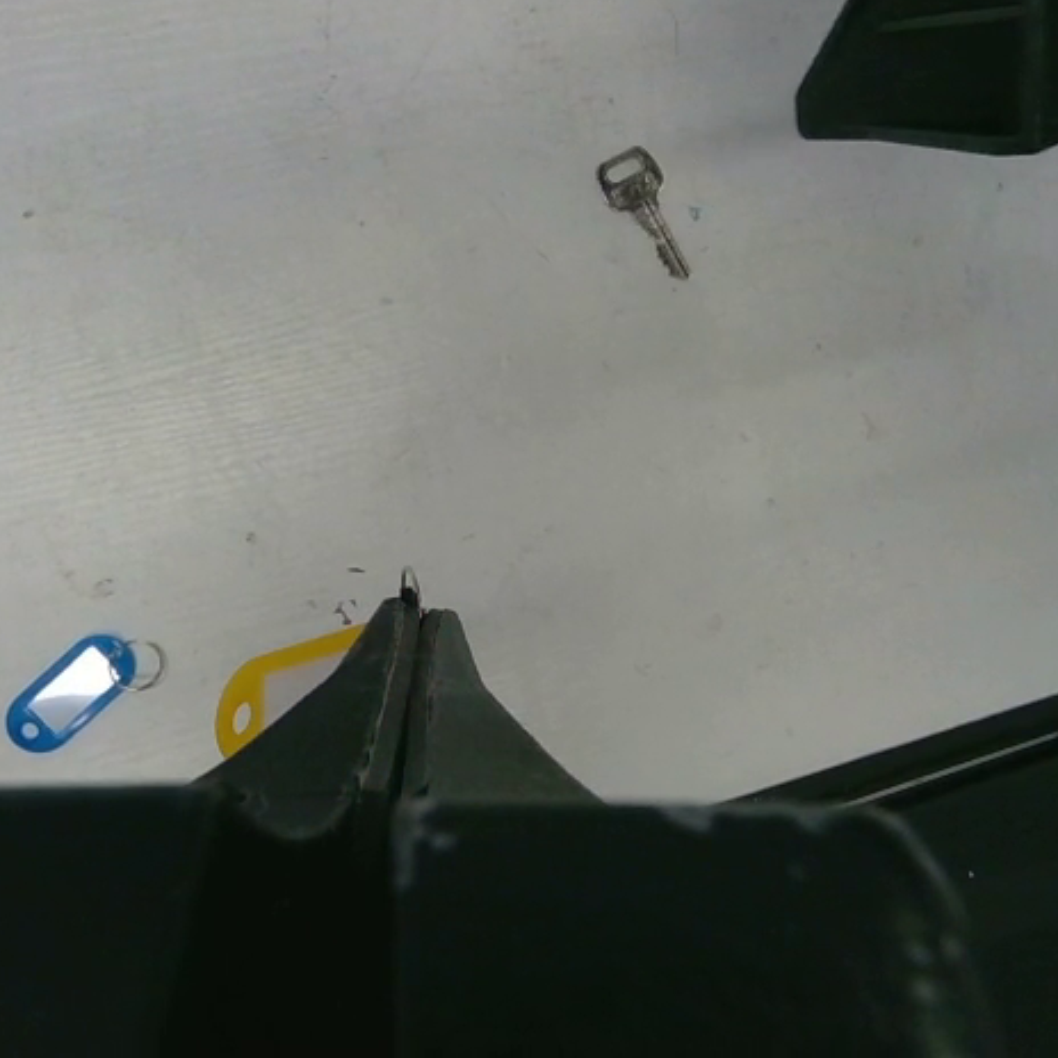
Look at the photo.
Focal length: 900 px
- After a horizontal flip of the image, would the blue tag located at [94, 671] sit on the left side of the silver key located at [630, 192]?
= no
- When the blue tag located at [94, 671] is dragged toward the photo's centre, which side of it trails, right or left?
= left
- Cropping away the lower part of the picture bit by bit, which of the blue tag located at [94, 671] or the silver key located at [630, 192] is the last to remain?
= the silver key
